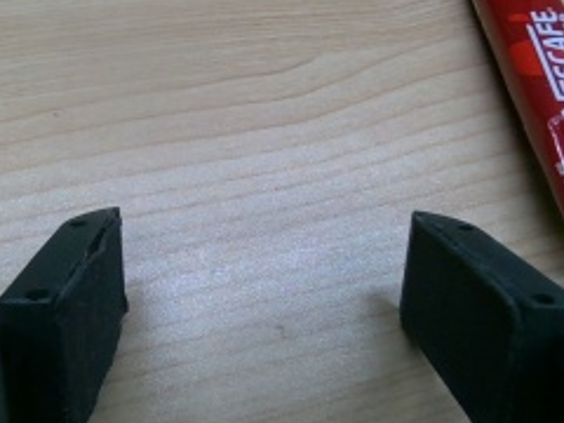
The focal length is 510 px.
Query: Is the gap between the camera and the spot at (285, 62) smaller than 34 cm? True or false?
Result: True.
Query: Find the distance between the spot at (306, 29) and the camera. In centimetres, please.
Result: 15.7 cm.
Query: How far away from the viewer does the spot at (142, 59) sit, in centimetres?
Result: 14.4 cm.
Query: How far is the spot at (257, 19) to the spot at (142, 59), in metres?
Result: 0.038 m.
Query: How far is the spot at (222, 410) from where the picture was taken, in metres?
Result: 0.099 m.
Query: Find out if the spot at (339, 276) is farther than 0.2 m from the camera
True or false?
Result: False.
